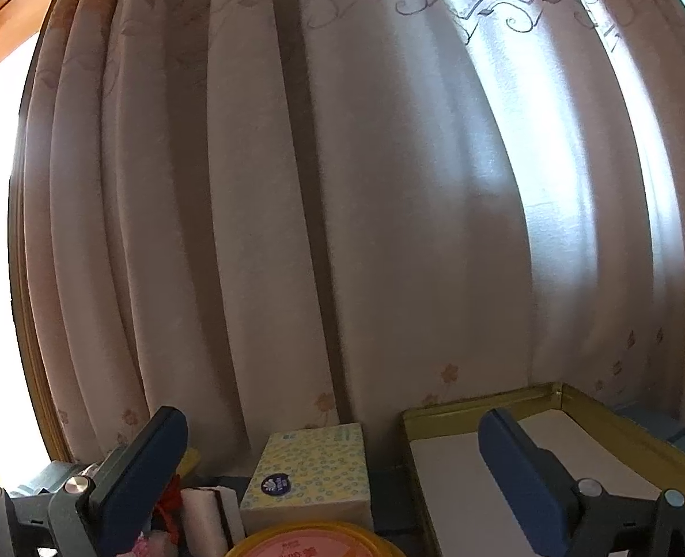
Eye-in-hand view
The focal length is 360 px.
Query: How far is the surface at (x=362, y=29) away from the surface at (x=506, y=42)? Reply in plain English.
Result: Around 17.2 centimetres, point to point.
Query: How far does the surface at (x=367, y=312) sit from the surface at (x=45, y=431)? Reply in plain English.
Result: Roughly 51.5 centimetres in a straight line.
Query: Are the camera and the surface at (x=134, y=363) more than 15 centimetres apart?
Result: yes
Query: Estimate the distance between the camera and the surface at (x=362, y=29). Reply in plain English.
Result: 29.5 centimetres.
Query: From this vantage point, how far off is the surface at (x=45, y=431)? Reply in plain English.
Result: 35.8 centimetres from the camera.
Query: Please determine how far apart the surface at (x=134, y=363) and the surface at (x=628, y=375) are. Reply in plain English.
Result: That's roughly 58.0 centimetres.
